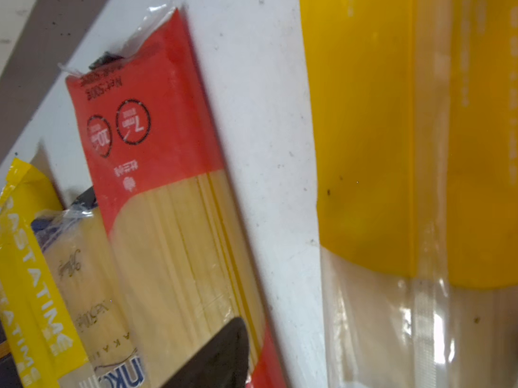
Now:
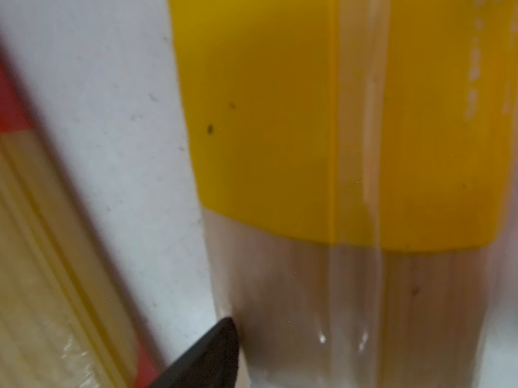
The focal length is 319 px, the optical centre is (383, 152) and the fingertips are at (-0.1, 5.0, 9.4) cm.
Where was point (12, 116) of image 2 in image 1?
[215, 161]
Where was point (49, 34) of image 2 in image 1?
[239, 112]
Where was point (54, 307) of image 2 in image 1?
[223, 285]
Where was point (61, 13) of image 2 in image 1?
[247, 100]
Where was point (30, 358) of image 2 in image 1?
[207, 317]
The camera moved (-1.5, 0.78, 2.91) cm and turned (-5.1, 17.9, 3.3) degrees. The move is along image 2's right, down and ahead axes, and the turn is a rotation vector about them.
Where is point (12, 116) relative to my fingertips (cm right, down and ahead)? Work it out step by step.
In image 1: (215, 161)
Lens distortion: small
Corrected for the turn = (215, 161) rotated by (5.1, -17.9, -3.3) degrees = (57, 147)
Parallax in x = 57 - 12 = 45 px
Pixels from centre = 57 - 383 = -326 px
Depth = (focal length * move right - pixels from centre * move ahead) / parallax = (319 * (-1.5) - (-326) * 2.91) / 45 = (-478.5 - (-948.66)) / 45 = 470.16 / 45 = 10.4 cm
Right of the camera = (x - centre x) * depth / focal length = (12 - 383) * 10.4 / 319 = -12.1 cm
Down from the camera = (y - centre y) * depth / focal length = (116 - 152) * 10.4 / 319 = -1.2 cm
Offset = (right, down, depth) - fingertips = (-12.1, -1.2, 10.4) - (-0.1, 5.0, 9.4) = (-12.0, -6.2, 1.0) cm
If I closed now, would that point be between the fingertips? no
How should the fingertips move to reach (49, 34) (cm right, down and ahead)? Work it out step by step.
In image 1: (239, 112)
Lens distortion: small
Corrected for the turn = (239, 112) rotated by (5.1, -17.9, -3.3) degrees = (86, 83)
Parallax in y = 83 - 34 = 49 px
Pixels from centre = 83 - 152 = -69 px
Depth = (focal length * move down - pixels from centre * move ahead) / parallax = (319 * 0.78 - (-69) * 2.91) / 49 = (248.82 - (-200.79)) / 49 = 449.61 / 49 = 9.2 cm
Right of the camera: about -9.6 cm
Down from the camera: about -3.2 cm
Offset = (right, down, depth) - fingertips = (-9.6, -3.2, 9.2) - (-0.1, 5.0, 9.4) = (-9.5, -8.2, -0.2) cm
If I closed now, would that point be between the fingertips? no
